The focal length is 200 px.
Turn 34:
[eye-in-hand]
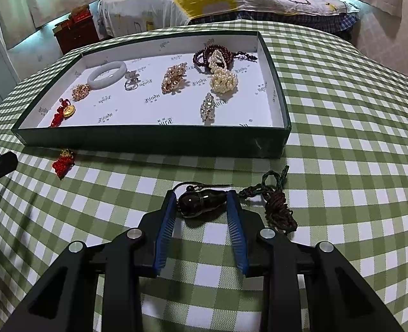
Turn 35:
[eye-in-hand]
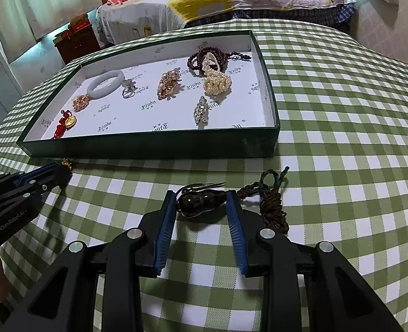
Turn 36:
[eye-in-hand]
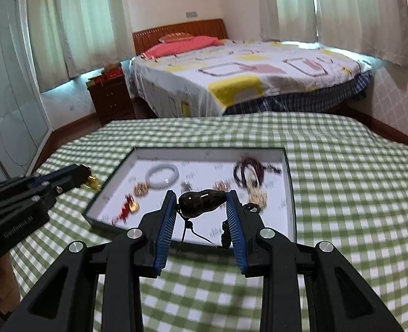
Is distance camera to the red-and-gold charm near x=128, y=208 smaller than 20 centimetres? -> No
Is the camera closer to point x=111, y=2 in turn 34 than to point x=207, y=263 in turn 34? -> No
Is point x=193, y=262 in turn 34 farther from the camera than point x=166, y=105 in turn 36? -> No
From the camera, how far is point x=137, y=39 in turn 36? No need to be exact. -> 204 centimetres
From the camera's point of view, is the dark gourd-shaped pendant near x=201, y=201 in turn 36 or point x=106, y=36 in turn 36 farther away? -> Point x=106, y=36 in turn 36
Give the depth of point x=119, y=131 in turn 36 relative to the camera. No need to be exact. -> 66 centimetres
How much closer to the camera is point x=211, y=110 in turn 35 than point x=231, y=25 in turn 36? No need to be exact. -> 210 centimetres
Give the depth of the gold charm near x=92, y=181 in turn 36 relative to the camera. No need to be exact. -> 17 centimetres
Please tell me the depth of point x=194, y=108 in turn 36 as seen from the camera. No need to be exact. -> 77 centimetres
